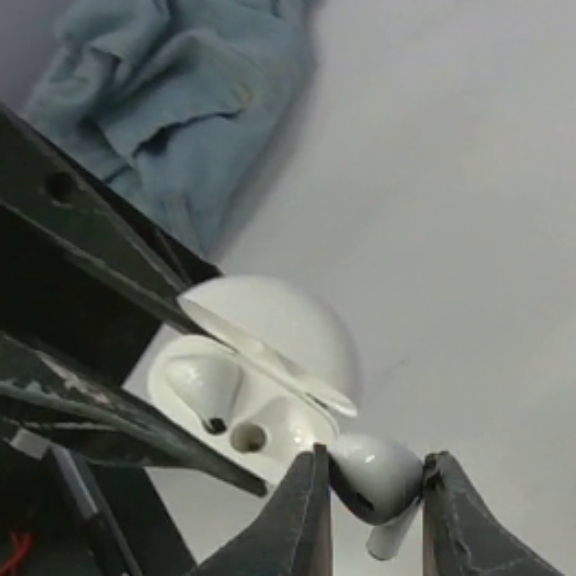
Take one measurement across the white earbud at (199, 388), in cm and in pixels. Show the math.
Actual size ≈ 1.5 cm
Opposite edges: (170, 380), (235, 400)
Size in pixels = sqrt((235 - 170)^2 + (400 - 380)^2) = 68 px
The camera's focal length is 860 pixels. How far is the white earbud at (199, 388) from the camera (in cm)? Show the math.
Depth = focal length * actual size / size in pixels = 860 * 1.5 / 68 = 19.0 cm
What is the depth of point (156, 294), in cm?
20.8
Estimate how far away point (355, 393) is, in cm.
18.4
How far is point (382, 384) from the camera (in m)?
0.532
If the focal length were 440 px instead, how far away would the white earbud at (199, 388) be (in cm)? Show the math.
Depth = focal length * actual size / size in pixels = 440 * 1.5 / 68 = 9.7 cm
